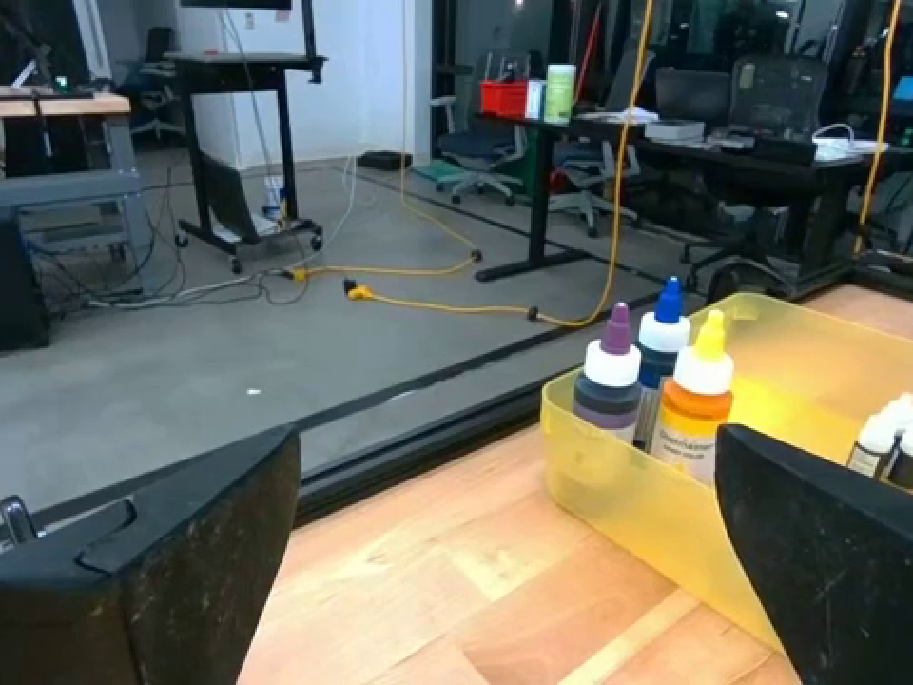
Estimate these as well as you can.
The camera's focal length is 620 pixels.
Give the distance from the end effector fingertips to the orange bottle located at x=697, y=402. In cm, please. Leave out the unit. -> 22.1
Between the yellow bin located at x=822, y=368 and the blue bottle located at x=662, y=326, which lies closer to the gripper fingers? -> blue bottle
